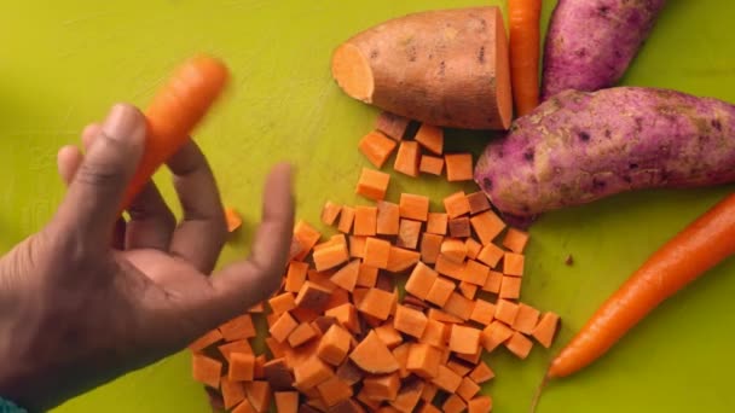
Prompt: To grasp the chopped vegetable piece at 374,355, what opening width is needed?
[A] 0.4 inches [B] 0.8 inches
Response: B

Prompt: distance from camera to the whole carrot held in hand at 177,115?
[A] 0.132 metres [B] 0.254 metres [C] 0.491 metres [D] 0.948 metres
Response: C

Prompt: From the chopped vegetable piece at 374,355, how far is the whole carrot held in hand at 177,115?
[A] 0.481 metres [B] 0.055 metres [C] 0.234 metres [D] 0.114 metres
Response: C

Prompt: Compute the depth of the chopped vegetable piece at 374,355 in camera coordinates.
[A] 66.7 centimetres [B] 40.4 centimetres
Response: A

